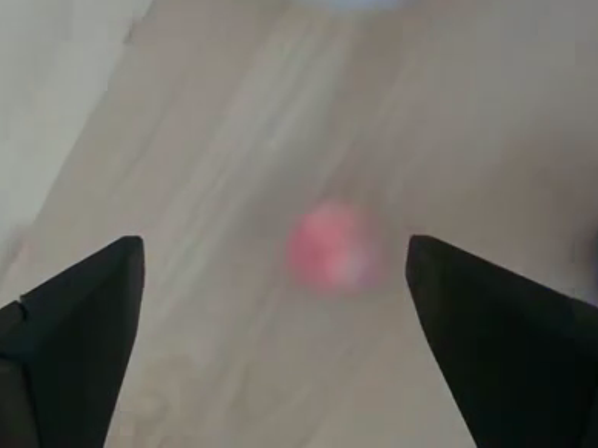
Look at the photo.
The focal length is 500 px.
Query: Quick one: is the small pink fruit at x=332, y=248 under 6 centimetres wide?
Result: yep
